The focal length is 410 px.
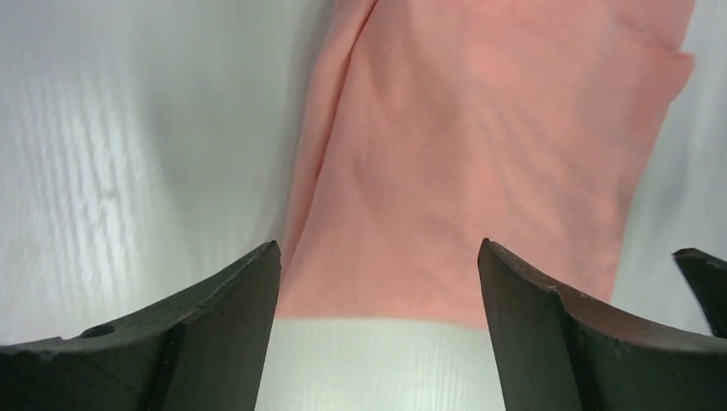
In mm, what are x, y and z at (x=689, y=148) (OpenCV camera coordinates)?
(249, -44, 299)

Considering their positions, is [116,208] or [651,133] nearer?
[116,208]

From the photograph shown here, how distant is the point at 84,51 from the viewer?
15.0 centimetres

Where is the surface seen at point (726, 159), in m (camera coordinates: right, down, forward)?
(0.300, -0.038, 0.322)

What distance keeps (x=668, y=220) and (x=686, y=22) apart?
14.7 cm

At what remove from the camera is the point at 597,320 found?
0.08 meters

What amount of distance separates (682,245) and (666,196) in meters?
0.06

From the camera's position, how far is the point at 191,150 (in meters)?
0.17

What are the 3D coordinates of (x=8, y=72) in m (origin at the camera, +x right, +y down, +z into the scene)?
(-0.120, -0.045, 0.145)

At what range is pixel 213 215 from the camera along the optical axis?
182 mm

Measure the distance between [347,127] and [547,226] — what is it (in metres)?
0.15

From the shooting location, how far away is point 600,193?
10.71 inches

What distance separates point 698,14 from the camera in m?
0.26

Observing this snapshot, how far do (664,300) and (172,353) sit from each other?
0.40 meters

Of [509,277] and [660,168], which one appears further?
[660,168]

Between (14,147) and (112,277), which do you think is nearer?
(14,147)

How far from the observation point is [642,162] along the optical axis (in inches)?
11.09

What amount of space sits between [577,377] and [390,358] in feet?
0.59

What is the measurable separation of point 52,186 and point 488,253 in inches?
6.28

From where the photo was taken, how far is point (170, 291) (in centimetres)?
18.4

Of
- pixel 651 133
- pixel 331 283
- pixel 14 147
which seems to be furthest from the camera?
pixel 651 133

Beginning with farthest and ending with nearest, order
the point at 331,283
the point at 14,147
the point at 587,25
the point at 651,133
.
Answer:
the point at 651,133 > the point at 587,25 > the point at 331,283 > the point at 14,147

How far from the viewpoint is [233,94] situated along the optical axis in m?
0.17
